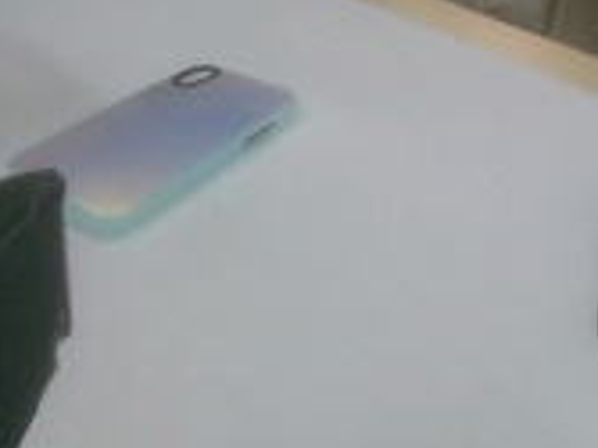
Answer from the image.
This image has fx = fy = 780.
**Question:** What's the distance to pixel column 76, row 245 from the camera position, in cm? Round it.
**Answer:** Its depth is about 32 centimetres.

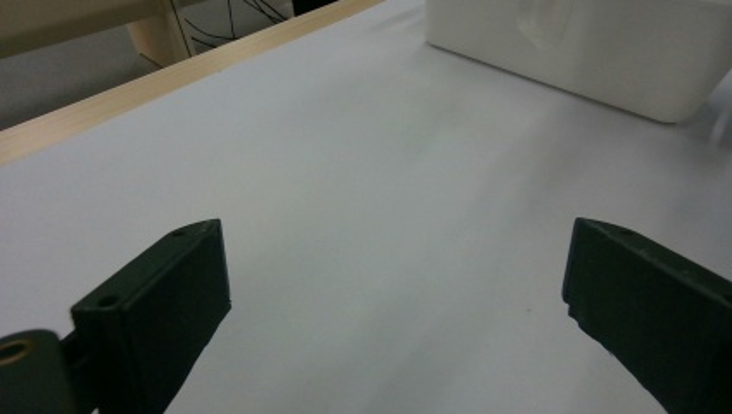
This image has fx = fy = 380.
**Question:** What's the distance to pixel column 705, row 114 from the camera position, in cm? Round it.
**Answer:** Its depth is about 33 centimetres.

